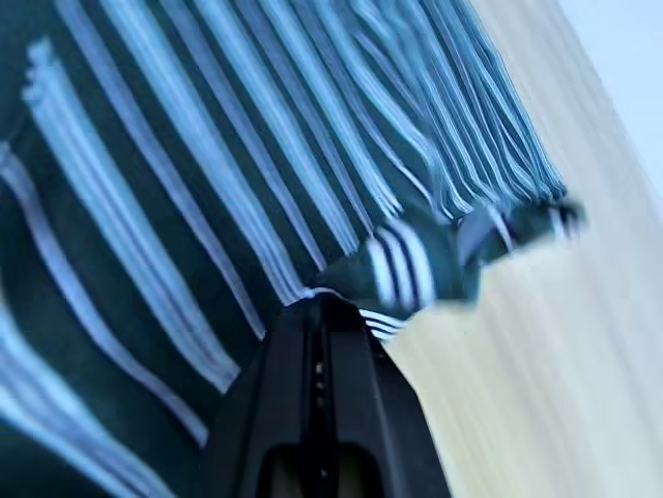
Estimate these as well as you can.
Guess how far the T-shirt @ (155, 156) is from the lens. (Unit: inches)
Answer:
4.7 inches, roughly.
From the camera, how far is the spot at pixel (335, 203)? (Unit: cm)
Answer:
Roughly 14.3 centimetres from the viewpoint.
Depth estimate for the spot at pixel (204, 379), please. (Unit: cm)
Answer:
10.8 centimetres.
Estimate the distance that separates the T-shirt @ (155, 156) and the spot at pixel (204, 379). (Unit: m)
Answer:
Just about 0.085 metres.
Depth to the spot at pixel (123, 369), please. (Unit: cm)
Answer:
10.0 centimetres, roughly.
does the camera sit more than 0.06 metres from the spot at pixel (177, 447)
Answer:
Yes
